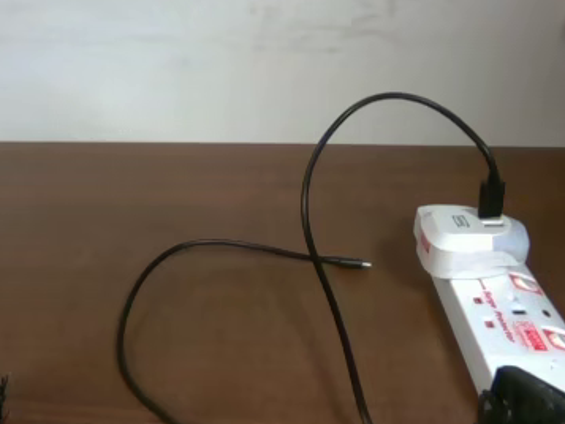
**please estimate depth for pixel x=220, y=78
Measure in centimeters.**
58.3cm.

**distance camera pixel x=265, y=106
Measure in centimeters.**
60.2cm.

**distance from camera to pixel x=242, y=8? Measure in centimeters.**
54.5cm.

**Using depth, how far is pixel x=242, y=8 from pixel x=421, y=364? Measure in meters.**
0.402m.

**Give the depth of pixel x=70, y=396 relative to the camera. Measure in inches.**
11.7in.

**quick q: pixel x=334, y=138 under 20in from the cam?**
No.

